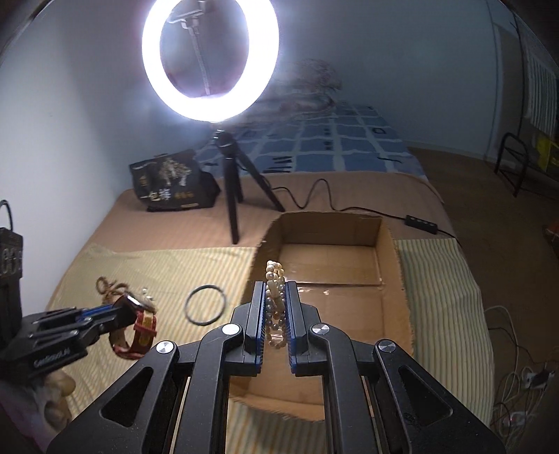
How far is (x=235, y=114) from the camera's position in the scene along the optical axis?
269 millimetres

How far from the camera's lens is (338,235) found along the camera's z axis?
320 millimetres

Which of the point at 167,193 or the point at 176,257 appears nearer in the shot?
the point at 176,257

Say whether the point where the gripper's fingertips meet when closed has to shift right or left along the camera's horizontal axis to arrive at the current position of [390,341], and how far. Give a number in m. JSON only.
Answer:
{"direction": "right", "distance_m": 0.043}

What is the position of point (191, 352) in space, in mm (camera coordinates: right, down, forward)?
(-32, 47, 70)

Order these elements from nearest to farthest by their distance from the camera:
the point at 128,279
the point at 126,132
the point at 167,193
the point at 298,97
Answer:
1. the point at 128,279
2. the point at 167,193
3. the point at 126,132
4. the point at 298,97

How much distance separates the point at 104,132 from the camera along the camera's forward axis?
1.694ft

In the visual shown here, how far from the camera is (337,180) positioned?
1.582 ft

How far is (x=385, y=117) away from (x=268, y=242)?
58.07 inches

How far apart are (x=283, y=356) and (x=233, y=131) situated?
1027 mm

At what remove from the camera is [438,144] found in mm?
1208

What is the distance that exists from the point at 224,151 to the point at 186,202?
0.679 feet

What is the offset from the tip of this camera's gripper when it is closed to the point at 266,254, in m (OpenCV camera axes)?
(-0.013, -0.005, 0.164)

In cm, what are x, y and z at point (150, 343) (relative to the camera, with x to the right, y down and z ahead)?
(-8.7, 7.7, 11.7)

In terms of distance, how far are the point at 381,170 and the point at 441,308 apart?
0.405 m

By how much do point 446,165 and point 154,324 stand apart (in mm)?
1670

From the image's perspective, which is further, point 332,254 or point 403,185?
point 403,185

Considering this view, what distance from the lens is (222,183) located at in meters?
0.564

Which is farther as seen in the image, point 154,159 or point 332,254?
point 154,159

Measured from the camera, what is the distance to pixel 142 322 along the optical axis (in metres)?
0.116

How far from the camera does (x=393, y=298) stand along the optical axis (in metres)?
0.217

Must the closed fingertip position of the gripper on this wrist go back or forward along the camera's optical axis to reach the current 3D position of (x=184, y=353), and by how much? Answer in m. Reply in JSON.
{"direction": "back", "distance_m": 0.061}

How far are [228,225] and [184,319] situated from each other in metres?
0.211

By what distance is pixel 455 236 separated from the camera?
0.300m

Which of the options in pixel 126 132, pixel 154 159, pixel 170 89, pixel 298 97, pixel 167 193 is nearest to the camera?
pixel 170 89

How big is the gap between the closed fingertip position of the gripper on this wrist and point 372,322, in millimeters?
174

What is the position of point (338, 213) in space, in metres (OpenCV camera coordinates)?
(0.090, -0.026, 0.299)
